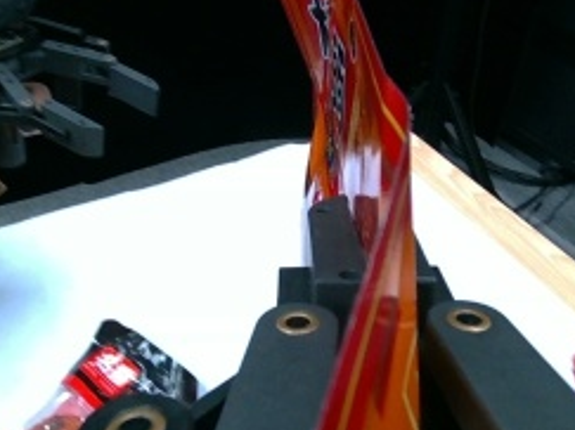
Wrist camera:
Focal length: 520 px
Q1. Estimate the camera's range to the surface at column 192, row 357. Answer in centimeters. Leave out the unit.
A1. 44.5

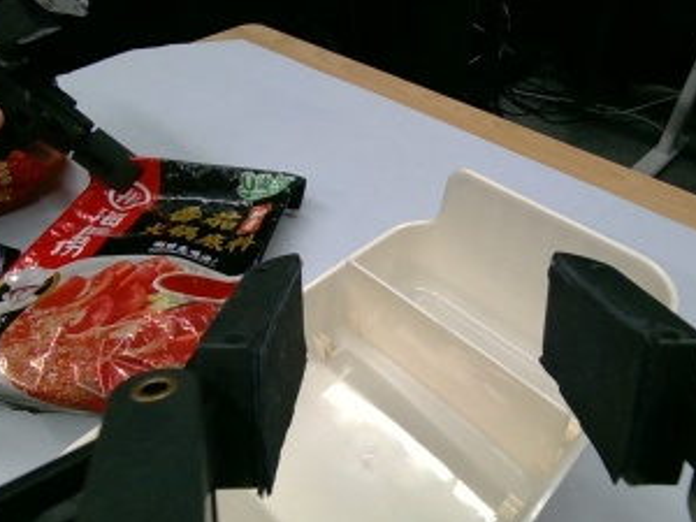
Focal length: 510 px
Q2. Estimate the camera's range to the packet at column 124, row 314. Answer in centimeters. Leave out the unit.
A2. 26.7

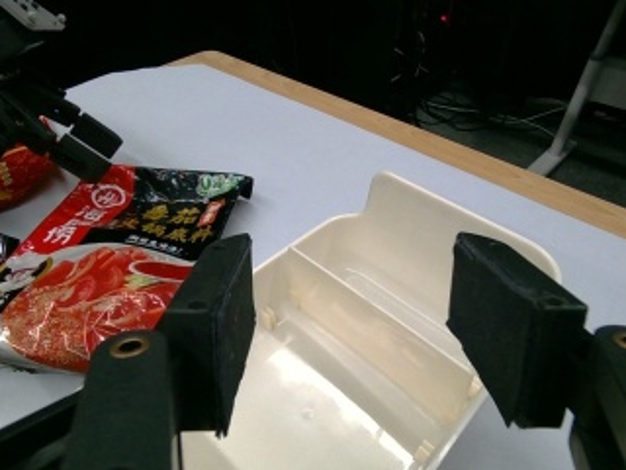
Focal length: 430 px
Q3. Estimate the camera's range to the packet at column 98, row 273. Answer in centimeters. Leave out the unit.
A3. 27.8

